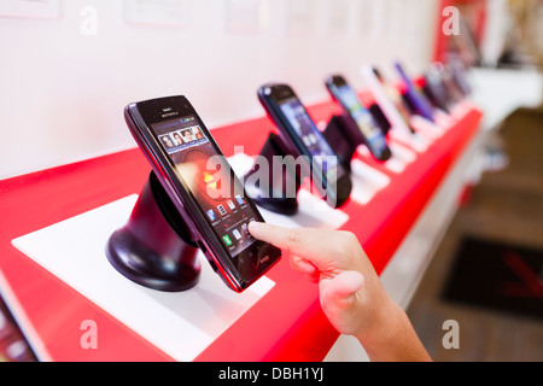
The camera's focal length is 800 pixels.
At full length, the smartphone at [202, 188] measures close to 122 millimeters.
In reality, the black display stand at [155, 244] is 69 millimeters wide.
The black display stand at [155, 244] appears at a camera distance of 475 millimeters.
